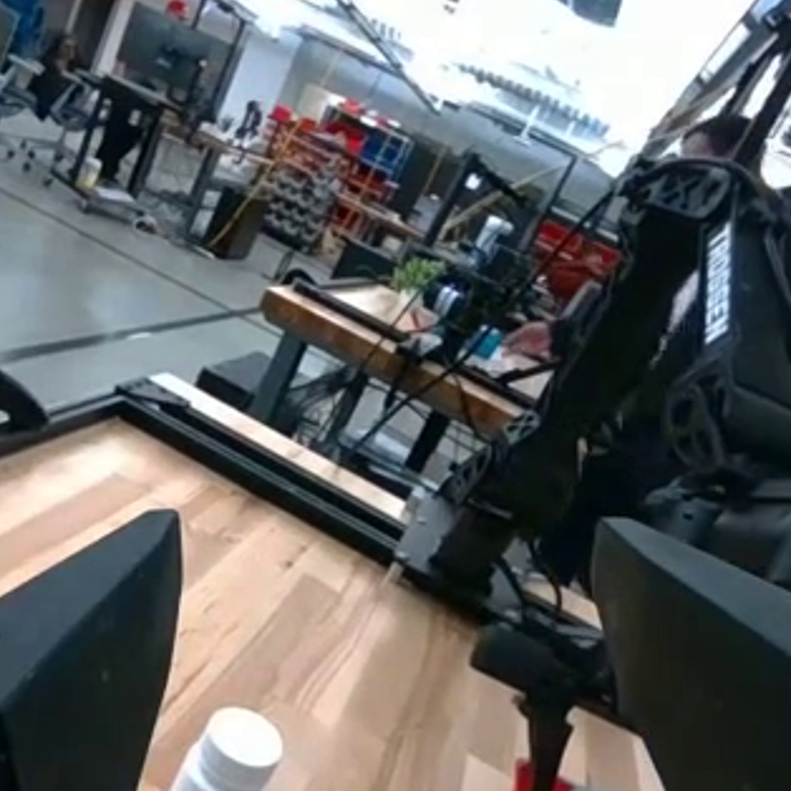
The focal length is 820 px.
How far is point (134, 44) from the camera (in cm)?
491.2
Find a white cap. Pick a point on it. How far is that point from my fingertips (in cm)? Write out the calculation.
Where the fingertips would meet: pixel (401, 561), depth ≈ 11.0 cm
White cap: pixel (238, 746), depth ≈ 35.6 cm
Forward = object depth − fingertip depth = 35.6 − 11.0 = 24.6 cm
Right of the fingertips ≈ -4.8 cm
Down from the fingertips ≈ 12.5 cm
Straight-line distance = √(forward² + right² + down²) = √(24.6² + (-4.8)² + 12.5²) = 28.0 cm
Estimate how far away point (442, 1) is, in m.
4.727
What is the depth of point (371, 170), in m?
4.588
